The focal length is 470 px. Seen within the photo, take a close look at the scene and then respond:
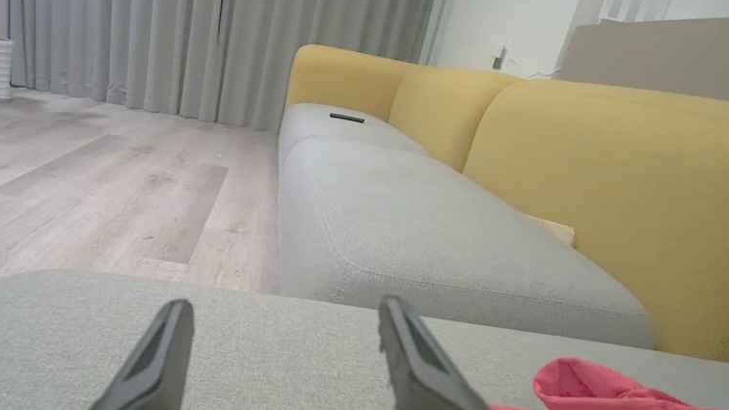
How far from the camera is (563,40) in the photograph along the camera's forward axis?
1.991 metres

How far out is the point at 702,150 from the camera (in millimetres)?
905

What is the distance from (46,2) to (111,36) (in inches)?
19.83

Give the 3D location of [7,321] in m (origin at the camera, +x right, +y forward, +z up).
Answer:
(-0.282, 0.322, -0.090)

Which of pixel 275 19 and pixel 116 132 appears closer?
pixel 116 132

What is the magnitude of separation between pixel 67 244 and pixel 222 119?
2654 millimetres

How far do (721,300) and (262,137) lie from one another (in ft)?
9.892

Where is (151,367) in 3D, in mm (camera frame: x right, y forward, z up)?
(-37, 76, -28)

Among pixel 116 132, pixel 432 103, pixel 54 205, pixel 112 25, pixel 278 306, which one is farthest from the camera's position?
pixel 112 25

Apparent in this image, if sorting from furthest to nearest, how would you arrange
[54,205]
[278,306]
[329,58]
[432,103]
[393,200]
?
[329,58] → [432,103] → [54,205] → [393,200] → [278,306]

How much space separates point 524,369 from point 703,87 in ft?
3.992

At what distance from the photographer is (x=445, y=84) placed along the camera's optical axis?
7.141 ft

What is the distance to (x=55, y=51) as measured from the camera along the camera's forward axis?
3.351 m

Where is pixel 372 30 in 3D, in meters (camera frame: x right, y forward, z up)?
(0.041, 3.748, 1.282)

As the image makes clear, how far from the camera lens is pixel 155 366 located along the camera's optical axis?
7.6 centimetres

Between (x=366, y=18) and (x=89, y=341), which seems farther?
(x=366, y=18)

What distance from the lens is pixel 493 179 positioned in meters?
1.576

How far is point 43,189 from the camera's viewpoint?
1.543m

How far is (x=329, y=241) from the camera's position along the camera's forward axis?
0.785m

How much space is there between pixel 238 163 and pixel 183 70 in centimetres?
147.2

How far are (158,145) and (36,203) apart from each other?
1.214 meters

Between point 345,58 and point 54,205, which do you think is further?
point 345,58

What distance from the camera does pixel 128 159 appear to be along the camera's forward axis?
213.5 cm
